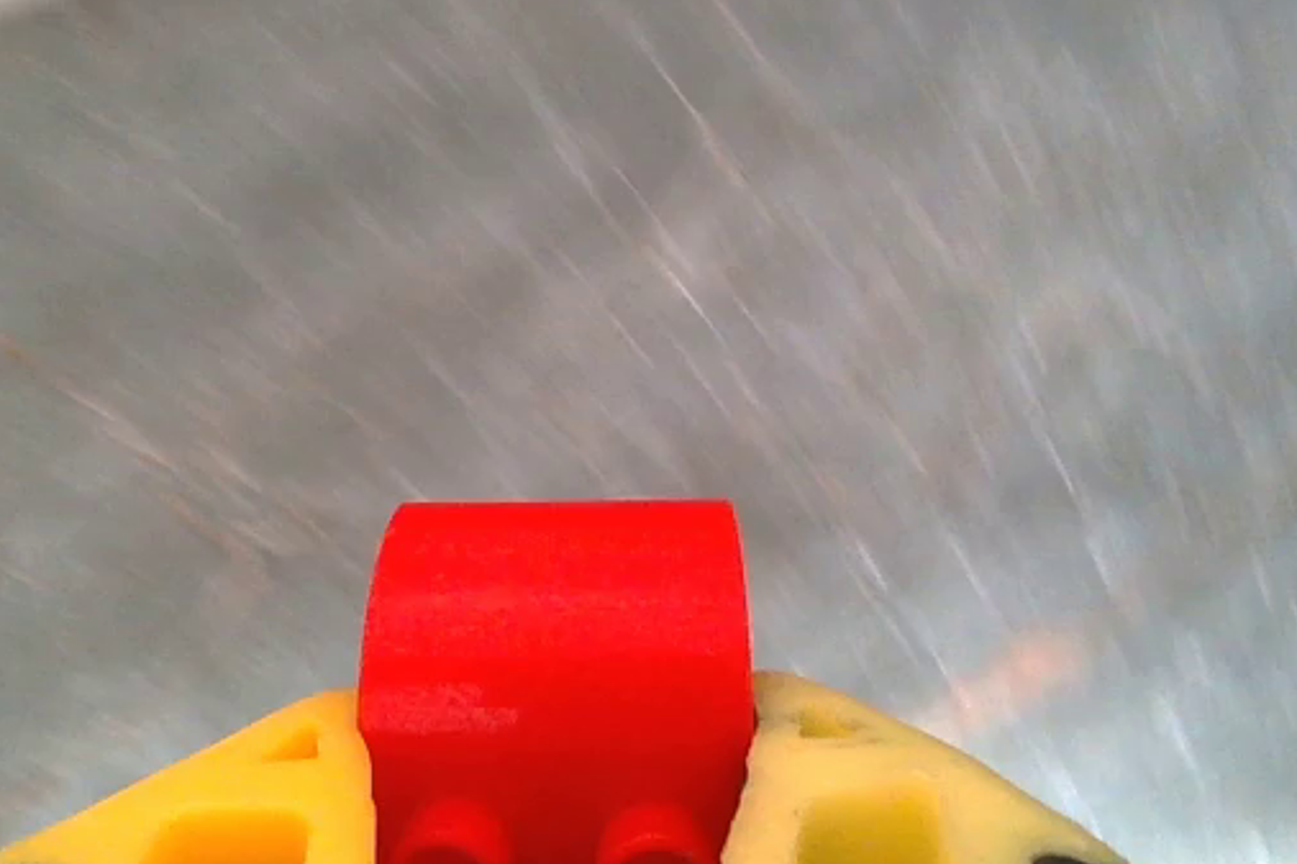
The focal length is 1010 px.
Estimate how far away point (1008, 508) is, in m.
0.16
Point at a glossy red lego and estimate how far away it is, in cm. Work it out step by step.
Position in the image: (554, 675)
Edge pixels: (367, 743), (747, 743)
Apparent size = 747 - 367 = 380 px
Physical size ≈ 2.9 cm
Depth = focal length × physical size / apparent size = 1010 × 2.9 / 380 = 7.7 cm
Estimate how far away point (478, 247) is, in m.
0.17
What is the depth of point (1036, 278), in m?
0.16
